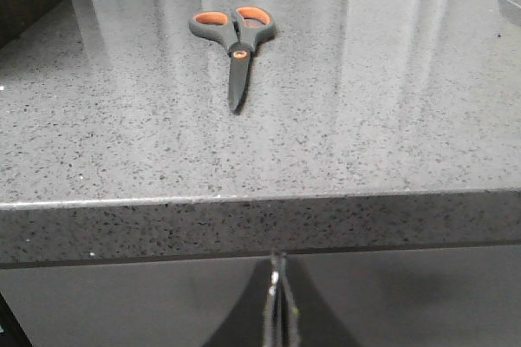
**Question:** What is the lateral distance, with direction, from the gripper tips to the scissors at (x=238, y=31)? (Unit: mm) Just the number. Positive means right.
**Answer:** -33

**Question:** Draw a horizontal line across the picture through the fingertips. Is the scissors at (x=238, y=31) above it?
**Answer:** yes

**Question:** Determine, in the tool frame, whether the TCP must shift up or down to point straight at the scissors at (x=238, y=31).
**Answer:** up

